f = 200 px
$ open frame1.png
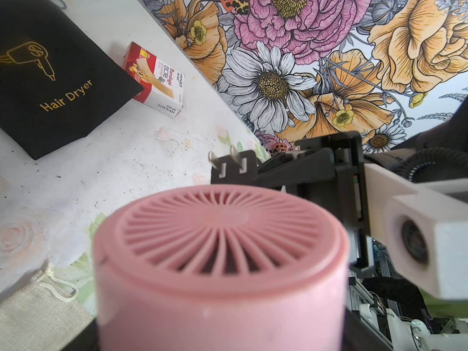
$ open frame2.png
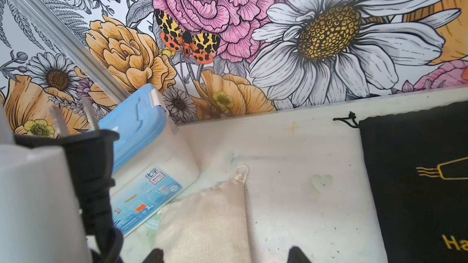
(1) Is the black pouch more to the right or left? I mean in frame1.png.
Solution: Left.
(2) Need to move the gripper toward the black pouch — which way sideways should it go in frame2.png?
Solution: Right.
